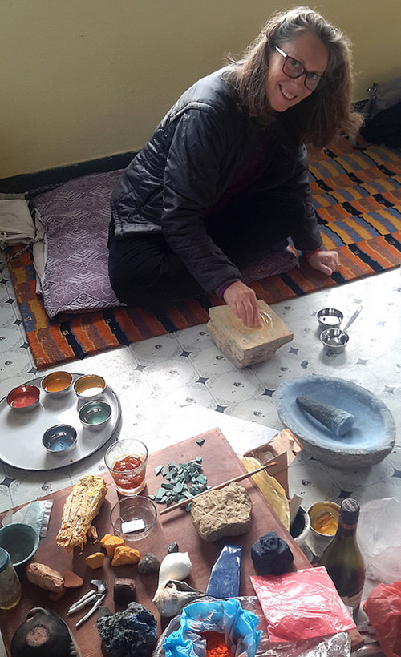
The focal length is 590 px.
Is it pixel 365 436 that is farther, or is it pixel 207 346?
pixel 207 346

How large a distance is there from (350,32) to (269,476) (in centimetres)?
260

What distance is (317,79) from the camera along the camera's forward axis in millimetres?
1646

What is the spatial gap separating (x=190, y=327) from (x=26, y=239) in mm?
889

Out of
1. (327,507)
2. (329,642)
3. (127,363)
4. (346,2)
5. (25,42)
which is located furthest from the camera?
(346,2)

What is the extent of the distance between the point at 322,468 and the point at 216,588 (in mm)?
651

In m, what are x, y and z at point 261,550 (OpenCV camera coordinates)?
(0.11, 0.41, 1.08)

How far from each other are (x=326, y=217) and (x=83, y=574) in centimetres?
193

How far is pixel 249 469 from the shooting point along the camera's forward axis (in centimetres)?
134

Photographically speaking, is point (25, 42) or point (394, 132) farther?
point (394, 132)

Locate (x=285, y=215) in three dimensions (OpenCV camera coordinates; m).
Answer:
(0.31, -0.41, 2.15)

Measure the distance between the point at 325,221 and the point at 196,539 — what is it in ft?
5.74

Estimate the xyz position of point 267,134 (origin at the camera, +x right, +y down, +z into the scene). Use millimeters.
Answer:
(211, -612, 1854)

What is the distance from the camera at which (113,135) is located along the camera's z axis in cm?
285

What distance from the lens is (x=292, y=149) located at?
1.94m

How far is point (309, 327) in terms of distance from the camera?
2088mm

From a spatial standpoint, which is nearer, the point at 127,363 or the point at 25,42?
the point at 127,363

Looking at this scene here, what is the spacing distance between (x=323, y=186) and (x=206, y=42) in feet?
2.83

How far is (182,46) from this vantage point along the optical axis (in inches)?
106

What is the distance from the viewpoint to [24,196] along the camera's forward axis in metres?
2.73

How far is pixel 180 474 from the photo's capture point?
4.21 feet

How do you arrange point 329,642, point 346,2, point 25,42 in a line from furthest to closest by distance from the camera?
point 346,2
point 25,42
point 329,642

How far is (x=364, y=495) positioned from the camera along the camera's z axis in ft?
5.11
